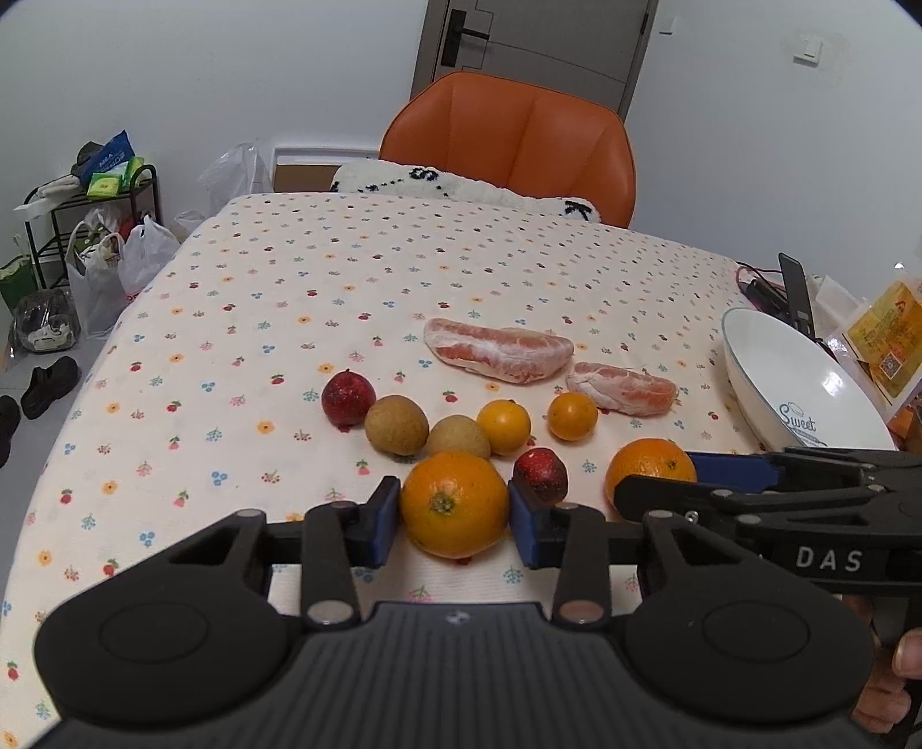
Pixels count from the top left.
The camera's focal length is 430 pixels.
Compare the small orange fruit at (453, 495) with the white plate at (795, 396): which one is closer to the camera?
The small orange fruit is the nearer one.
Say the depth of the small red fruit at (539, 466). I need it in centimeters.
It's about 16.6 cm away.
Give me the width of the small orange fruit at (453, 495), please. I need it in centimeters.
Probably around 3.6 cm.
